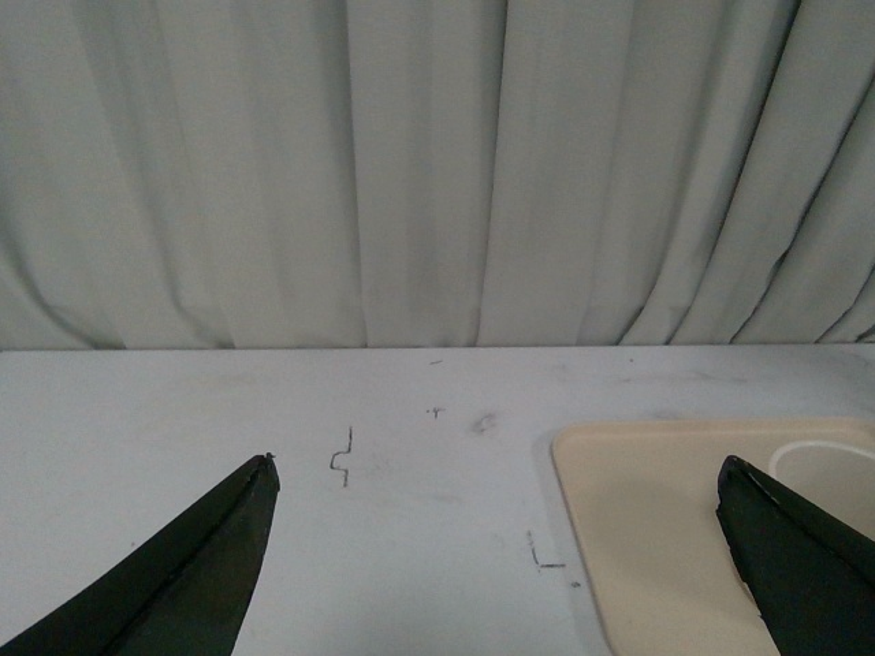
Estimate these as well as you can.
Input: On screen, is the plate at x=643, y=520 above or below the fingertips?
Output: below
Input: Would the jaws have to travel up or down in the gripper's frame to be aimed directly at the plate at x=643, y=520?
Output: down
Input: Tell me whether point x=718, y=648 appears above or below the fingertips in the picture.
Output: below
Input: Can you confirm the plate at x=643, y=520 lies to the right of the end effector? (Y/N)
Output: Y
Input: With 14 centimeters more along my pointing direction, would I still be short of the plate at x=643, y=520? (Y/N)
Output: Y
